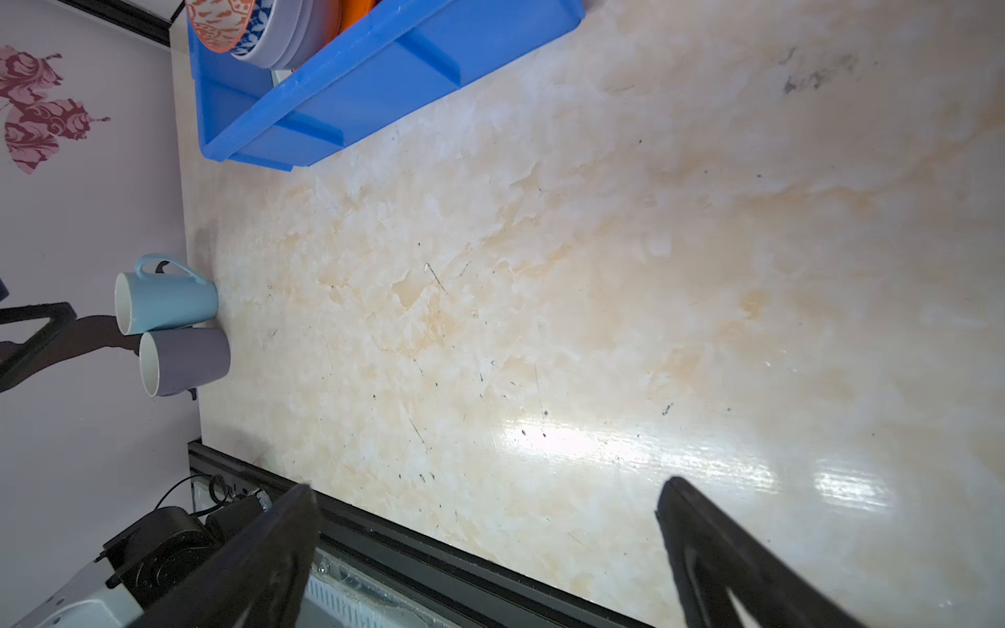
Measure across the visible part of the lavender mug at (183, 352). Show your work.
Real size ≈ 8.2 cm
Opposite edges: (181, 329), (188, 388)
Size in the image = √((188 − 181)² + (388 − 329)²) = 59 px
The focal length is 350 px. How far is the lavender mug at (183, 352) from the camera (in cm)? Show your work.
Distance = focal length × real size / size in the image = 350 × 8.2 / 59 = 48.6 cm
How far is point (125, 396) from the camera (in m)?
0.610
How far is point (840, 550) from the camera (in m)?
0.175
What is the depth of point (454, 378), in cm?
30.6
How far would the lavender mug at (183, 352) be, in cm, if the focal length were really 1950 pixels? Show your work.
Distance = focal length × real size / size in the image = 1950 × 8.2 / 59 = 271.0 cm
